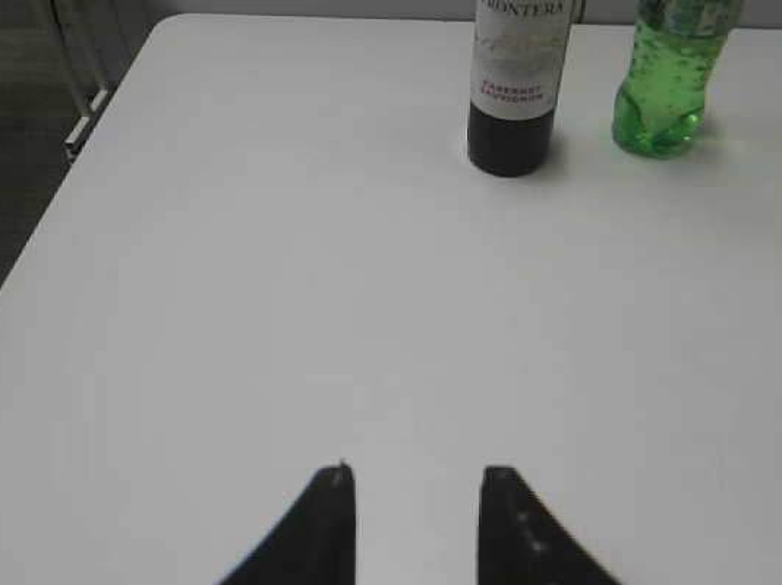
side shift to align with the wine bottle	74 mm to the right
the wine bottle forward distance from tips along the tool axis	423 mm
